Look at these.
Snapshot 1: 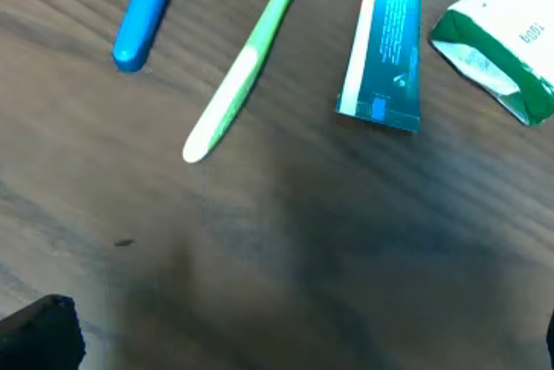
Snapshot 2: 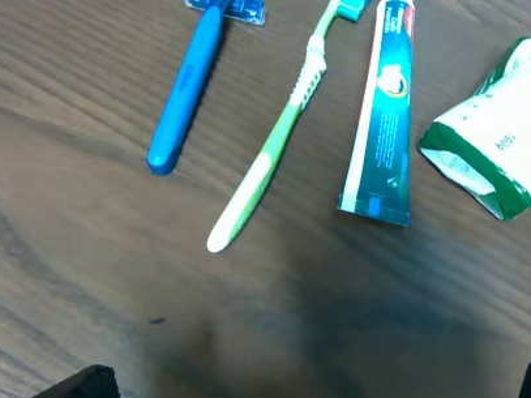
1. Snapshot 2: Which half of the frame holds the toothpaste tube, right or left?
Right
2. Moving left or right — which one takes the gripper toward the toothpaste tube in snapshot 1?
Right
